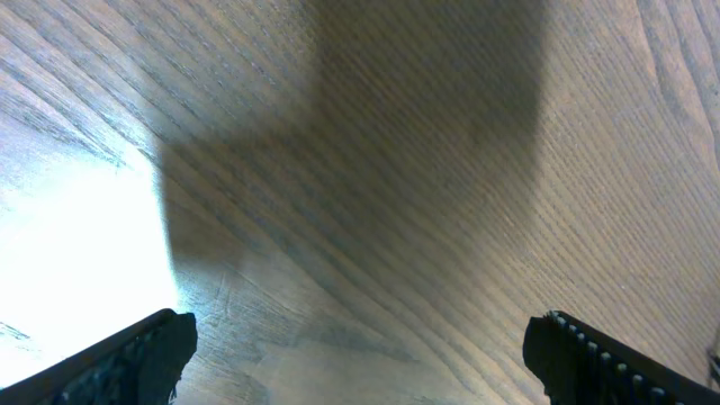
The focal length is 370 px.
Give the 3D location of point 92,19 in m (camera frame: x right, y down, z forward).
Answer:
(-0.082, -0.056, 0.110)

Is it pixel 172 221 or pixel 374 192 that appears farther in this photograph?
pixel 374 192

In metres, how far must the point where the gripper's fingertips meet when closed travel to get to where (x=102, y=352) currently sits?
0.06

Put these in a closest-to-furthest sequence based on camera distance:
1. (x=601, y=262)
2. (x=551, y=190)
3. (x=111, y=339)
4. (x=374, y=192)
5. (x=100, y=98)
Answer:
(x=111, y=339) → (x=100, y=98) → (x=374, y=192) → (x=551, y=190) → (x=601, y=262)

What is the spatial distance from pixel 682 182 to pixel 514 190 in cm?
11.4

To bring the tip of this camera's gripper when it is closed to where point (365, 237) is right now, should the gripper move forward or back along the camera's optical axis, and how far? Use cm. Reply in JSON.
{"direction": "forward", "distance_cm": 5.8}

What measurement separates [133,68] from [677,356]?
0.34m

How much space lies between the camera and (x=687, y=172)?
203mm

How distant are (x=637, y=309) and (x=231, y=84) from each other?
0.820 feet

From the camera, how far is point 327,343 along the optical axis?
15.8cm

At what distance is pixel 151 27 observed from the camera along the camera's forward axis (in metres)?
0.12

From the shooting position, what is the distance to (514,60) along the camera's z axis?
0.16 m

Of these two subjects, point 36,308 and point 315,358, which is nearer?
point 36,308

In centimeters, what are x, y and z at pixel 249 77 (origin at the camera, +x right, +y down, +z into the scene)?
(-3.9, -4.4, 12.7)

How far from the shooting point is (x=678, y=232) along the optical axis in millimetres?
212

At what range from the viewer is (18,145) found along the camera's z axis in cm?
11.2

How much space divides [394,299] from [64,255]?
0.409 feet

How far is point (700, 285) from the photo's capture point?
22.8 centimetres

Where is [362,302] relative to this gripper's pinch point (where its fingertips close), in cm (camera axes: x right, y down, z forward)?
(0.1, 0.9, 6.4)

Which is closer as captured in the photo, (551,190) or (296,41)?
(296,41)

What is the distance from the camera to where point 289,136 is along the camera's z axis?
135 millimetres

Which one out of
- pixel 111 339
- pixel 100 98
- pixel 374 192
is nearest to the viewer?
pixel 111 339

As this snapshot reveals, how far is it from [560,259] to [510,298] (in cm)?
3.5

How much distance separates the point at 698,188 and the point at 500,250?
0.14 metres

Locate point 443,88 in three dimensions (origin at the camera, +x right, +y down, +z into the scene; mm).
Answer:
(33, -47, 149)

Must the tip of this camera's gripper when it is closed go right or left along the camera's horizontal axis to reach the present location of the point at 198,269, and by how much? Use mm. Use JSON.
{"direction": "left", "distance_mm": 60}

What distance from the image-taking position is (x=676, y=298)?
22.4cm
